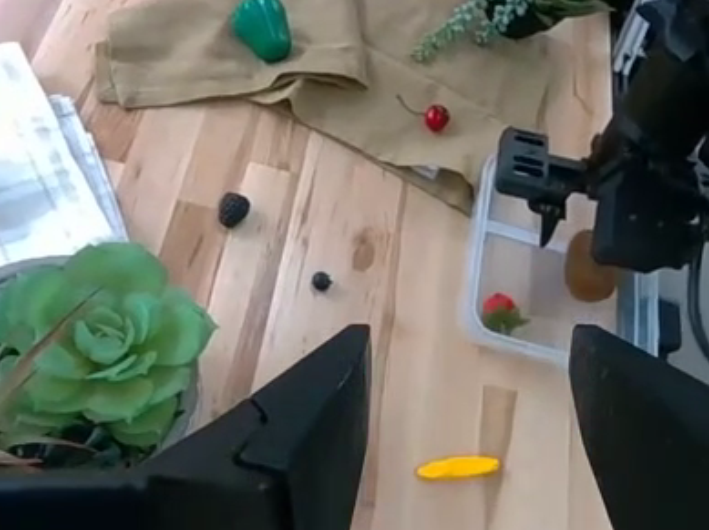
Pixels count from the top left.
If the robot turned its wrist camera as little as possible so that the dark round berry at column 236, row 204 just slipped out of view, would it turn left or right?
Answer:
right
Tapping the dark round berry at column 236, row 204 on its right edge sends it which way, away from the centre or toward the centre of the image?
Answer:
away from the centre
